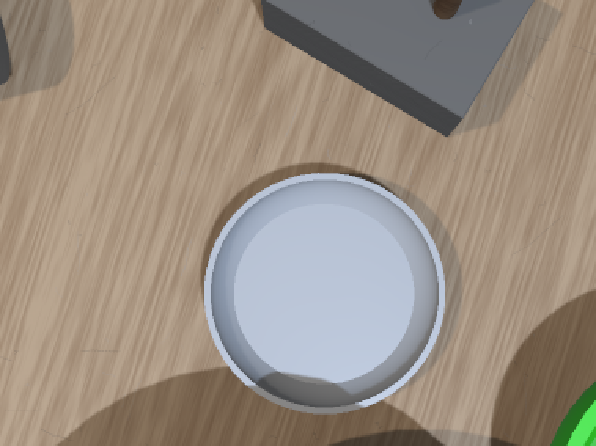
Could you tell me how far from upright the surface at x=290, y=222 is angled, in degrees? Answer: 90
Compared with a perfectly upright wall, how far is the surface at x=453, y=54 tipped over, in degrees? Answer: 90
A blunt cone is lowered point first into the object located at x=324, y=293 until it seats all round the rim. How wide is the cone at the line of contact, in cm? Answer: 8
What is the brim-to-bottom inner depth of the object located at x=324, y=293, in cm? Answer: 1
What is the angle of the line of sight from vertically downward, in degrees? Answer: 5
